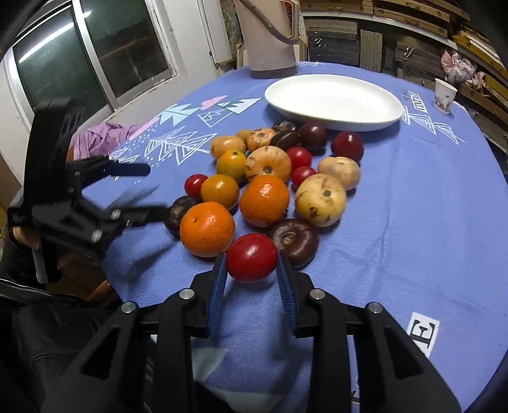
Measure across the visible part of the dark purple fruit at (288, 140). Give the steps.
Physical size ≈ 3.2 cm
Edges: (271, 138), (299, 142)
Size in the image = √((299 − 271)² + (142 − 138)²) = 28 px
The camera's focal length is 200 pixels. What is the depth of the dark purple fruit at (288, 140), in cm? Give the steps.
Distance = focal length × physical size ÷ size in the image = 200 × 3.2 ÷ 28 = 22.9 cm
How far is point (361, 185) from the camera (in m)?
0.188
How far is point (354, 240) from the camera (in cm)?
15.3
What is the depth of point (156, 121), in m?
0.422
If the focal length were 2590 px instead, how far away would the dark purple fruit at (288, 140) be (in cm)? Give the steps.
Distance = focal length × physical size ÷ size in the image = 2590 × 3.2 ÷ 28 = 296.0 cm
